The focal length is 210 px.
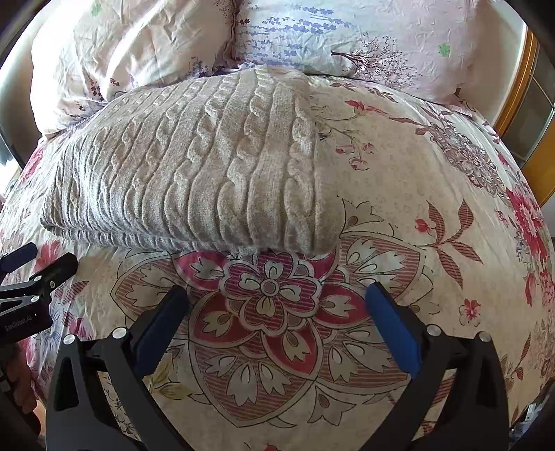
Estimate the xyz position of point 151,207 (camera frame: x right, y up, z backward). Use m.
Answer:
(-0.057, 0.008, -0.085)

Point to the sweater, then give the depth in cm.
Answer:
(194, 167), 9.4 cm

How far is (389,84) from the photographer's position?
254 mm

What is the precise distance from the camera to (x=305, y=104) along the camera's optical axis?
121 mm

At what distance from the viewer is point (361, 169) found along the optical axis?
0.159 metres

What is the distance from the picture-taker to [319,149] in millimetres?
102

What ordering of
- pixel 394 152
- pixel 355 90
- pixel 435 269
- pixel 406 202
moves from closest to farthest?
pixel 435 269 → pixel 406 202 → pixel 394 152 → pixel 355 90

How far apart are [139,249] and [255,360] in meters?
0.106

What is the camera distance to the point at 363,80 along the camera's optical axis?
0.266 m

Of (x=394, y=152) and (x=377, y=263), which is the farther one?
(x=394, y=152)

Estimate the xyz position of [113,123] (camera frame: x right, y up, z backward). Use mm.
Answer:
(-124, 78, -114)

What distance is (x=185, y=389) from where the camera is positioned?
0.082 metres

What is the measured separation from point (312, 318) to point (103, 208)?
132 mm

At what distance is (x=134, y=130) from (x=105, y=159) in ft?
0.089

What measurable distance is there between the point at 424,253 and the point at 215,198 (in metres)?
0.134

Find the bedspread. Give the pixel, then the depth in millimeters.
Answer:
(416, 180), 155 millimeters

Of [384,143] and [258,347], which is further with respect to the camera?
[384,143]

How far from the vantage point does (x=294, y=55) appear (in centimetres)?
23.2

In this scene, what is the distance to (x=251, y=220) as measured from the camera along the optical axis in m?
0.080
